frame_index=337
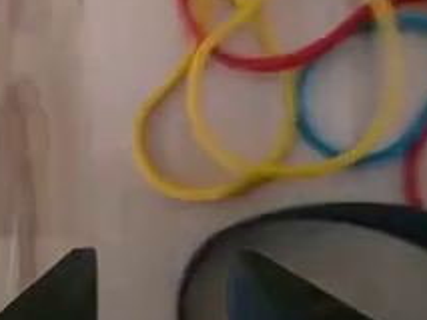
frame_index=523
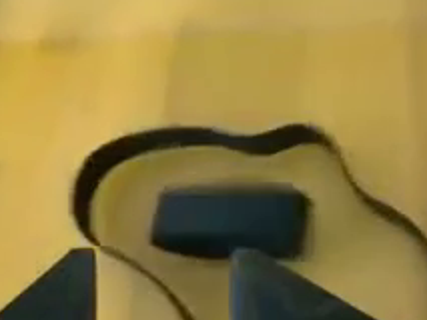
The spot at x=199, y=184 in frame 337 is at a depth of 12.8 centimeters.
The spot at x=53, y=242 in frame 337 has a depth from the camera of 12.7 centimeters.
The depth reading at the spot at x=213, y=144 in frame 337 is 12.7 centimeters.
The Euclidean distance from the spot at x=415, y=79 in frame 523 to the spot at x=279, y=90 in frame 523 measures 4.7 centimeters.
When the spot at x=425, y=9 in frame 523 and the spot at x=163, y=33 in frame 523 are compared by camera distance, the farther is the spot at x=163, y=33 in frame 523.
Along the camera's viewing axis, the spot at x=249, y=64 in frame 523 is 26.2 centimeters out.
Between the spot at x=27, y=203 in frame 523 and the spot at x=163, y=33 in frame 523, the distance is 9.4 centimeters.
